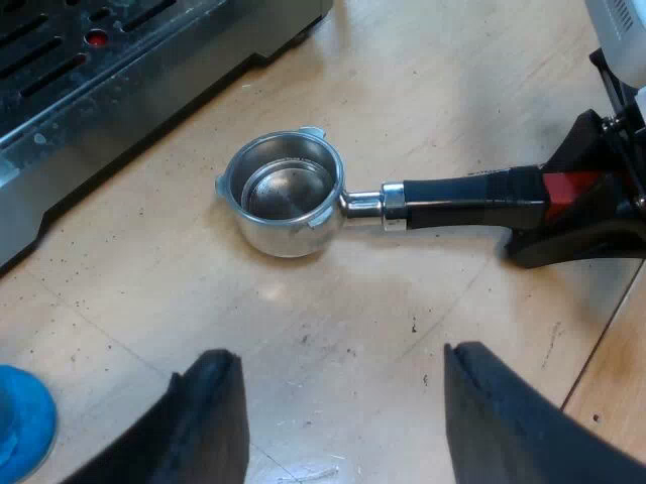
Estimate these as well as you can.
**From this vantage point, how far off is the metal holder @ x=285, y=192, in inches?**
12.4 inches from the camera.

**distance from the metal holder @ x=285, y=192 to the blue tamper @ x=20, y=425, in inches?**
It's about 6.2 inches.

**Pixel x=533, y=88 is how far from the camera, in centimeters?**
That's 42.5 centimeters.

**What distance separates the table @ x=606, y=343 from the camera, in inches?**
Maybe 13.2 inches.

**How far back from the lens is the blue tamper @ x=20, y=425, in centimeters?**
The depth is 24.3 centimeters.

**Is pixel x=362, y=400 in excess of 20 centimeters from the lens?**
Yes

